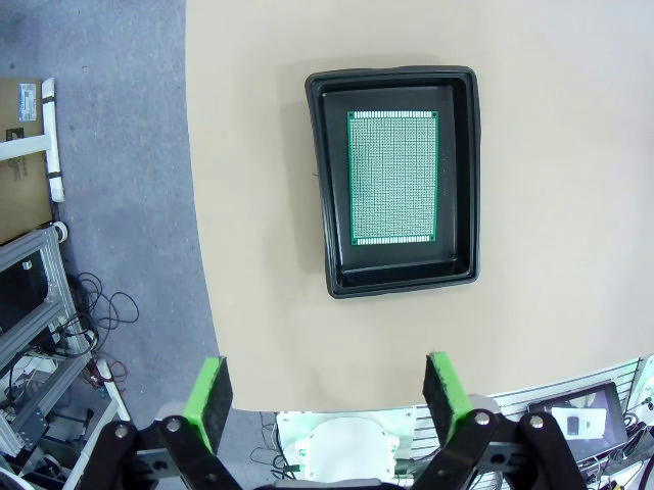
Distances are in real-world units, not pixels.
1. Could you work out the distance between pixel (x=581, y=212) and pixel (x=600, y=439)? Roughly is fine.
That's roughly 0.55 meters.
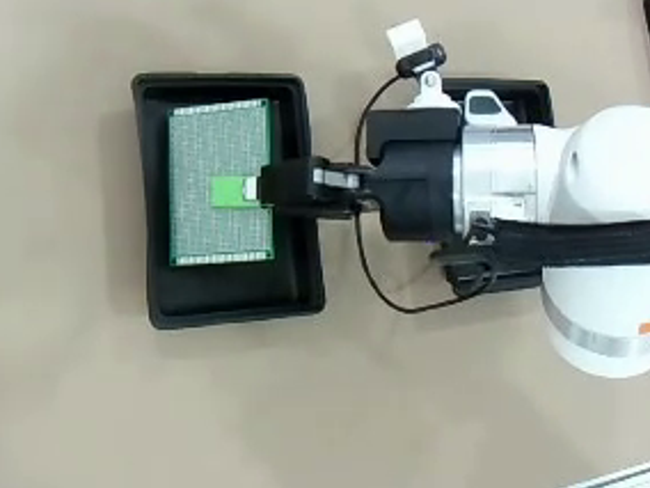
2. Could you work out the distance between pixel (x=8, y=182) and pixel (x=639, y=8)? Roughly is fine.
That's roughly 0.68 meters.
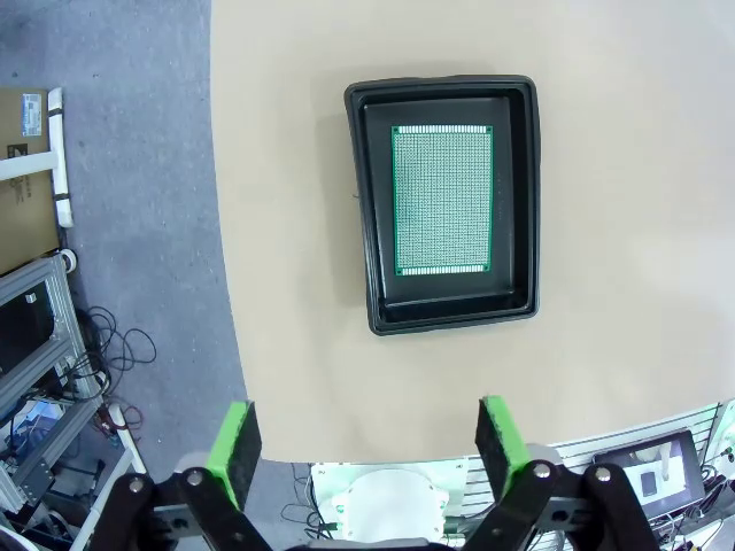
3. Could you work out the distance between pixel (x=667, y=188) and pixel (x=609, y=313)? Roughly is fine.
That's roughly 0.14 meters.
